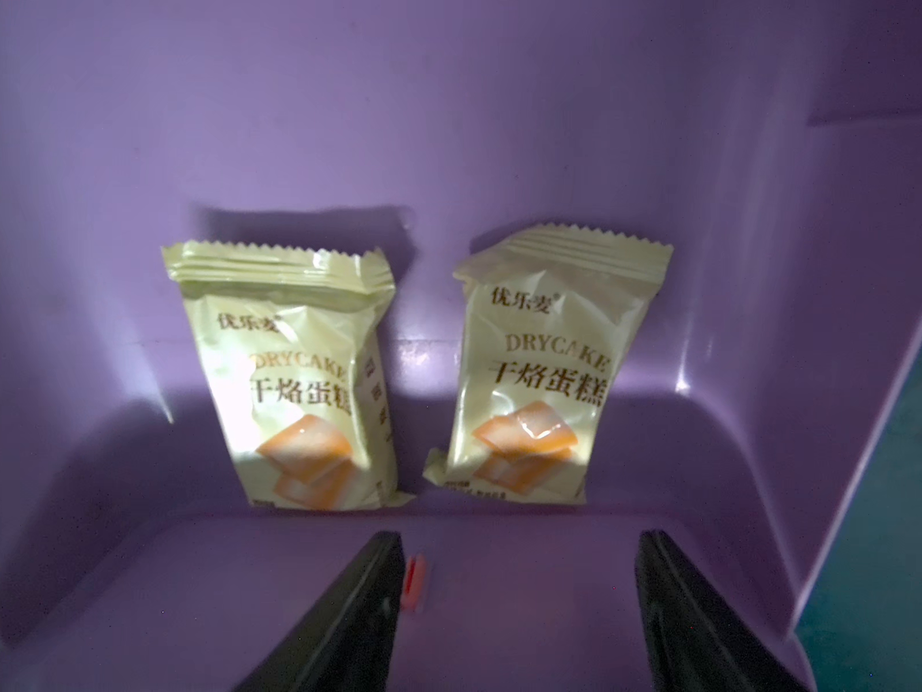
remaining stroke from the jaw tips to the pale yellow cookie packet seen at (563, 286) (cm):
3.0
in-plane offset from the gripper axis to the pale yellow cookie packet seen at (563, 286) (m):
right by 0.014 / up by 0.056
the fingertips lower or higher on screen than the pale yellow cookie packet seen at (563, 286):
lower
